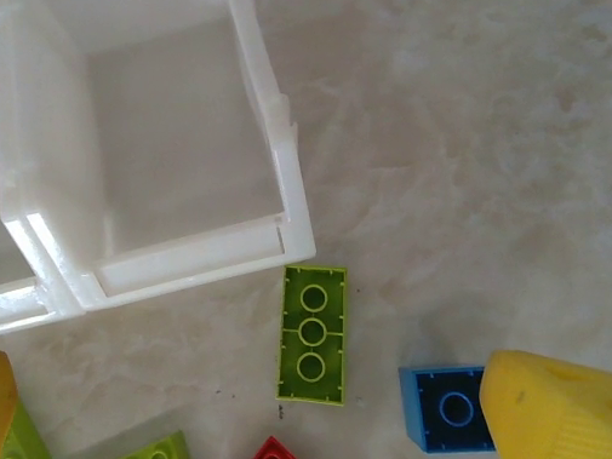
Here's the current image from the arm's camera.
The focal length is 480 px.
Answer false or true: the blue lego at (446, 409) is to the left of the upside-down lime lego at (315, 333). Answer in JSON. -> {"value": "false"}
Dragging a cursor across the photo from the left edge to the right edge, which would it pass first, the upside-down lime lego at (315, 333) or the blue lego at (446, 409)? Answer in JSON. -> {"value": "the upside-down lime lego"}
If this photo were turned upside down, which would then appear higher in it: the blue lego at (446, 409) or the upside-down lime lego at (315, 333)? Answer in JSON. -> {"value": "the blue lego"}
